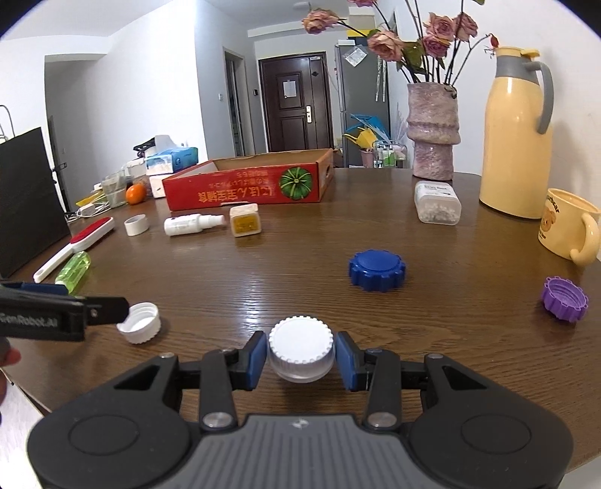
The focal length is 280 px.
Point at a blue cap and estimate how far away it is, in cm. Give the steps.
Location: (376, 270)
Edges: (348, 269), (405, 272)
Span in the image = √((405 - 348)² + (272 - 269)²) = 57 px
Actual span ≈ 5.3 cm
Depth = focal length × actual span / span in the image = 280 × 5.3 / 57 = 26.0 cm
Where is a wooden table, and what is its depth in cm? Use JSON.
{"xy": [300, 263], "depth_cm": 30.2}
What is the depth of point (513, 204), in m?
0.374
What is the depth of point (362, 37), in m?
2.292
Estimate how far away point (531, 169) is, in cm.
32.8
